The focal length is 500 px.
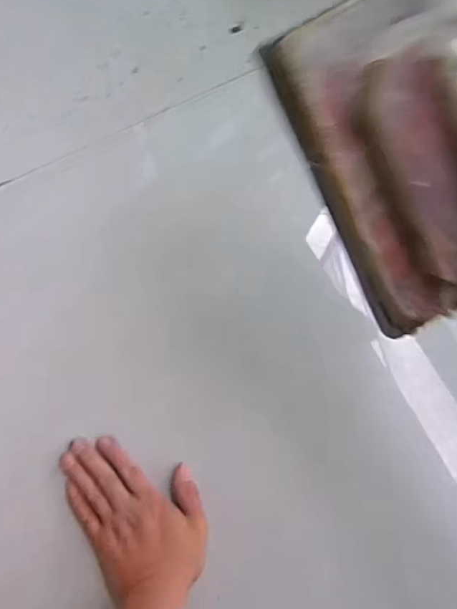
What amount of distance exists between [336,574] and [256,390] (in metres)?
0.200

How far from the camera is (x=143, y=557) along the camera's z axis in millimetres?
499

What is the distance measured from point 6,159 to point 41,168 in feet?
0.163

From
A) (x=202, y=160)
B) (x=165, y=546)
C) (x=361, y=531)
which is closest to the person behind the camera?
(x=165, y=546)

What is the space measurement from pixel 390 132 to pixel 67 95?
0.527 meters

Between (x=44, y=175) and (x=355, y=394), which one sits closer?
(x=355, y=394)

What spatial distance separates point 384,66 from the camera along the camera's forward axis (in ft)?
0.906

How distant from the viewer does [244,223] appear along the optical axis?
61.6cm

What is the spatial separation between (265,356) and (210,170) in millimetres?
243

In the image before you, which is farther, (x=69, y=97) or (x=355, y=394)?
(x=69, y=97)

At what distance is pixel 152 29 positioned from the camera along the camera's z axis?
681 mm

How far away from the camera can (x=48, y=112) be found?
669mm

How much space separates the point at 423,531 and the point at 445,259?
370 millimetres

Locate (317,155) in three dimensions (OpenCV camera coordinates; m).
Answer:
(0.055, -0.094, 0.312)

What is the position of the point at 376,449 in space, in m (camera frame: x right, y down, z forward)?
(0.161, 0.157, 0.579)

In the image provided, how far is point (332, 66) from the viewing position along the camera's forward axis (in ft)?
0.913

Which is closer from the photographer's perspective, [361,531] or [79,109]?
[361,531]

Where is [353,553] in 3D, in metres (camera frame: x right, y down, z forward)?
(0.129, 0.257, 0.557)

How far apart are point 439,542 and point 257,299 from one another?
1.053 ft

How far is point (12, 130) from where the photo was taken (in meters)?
0.666

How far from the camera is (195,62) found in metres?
0.673

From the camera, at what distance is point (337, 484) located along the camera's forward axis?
0.576 metres

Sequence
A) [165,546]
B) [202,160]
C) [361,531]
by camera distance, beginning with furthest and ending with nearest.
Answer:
[202,160] > [361,531] > [165,546]
